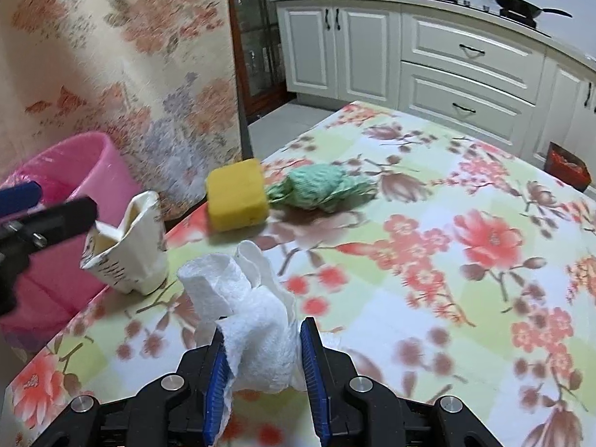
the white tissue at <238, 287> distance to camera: 0.12 m
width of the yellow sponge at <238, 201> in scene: 0.05 m
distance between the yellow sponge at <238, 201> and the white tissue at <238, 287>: 0.13 m
